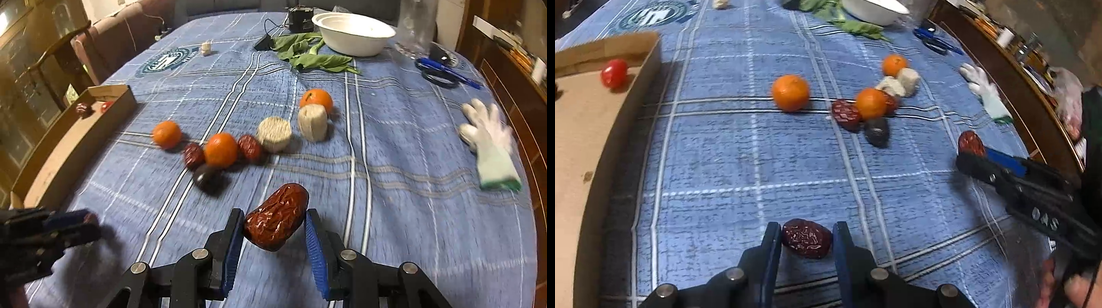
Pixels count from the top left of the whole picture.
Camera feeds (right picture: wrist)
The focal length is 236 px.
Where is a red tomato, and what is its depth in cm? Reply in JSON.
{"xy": [613, 74], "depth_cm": 14.5}
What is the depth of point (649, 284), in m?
0.101
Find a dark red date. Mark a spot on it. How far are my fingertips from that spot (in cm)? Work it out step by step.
Where the fingertips would meet: pixel (805, 229), depth ~ 13.1 cm
Dark red date: pixel (806, 244), depth ~ 11.1 cm
Ahead = object depth - fingertip depth = 11.1 - 13.1 = -2.0 cm
Right of the fingertips ~ 0.1 cm
Down from the fingertips ~ 0.2 cm
Straight-line distance = sqrt(ahead**2 + right**2 + down**2) = sqrt((-2.0)**2 + 0.1**2 + 0.2**2) = 2.0 cm
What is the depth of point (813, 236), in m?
0.112
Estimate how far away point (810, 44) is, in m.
0.264
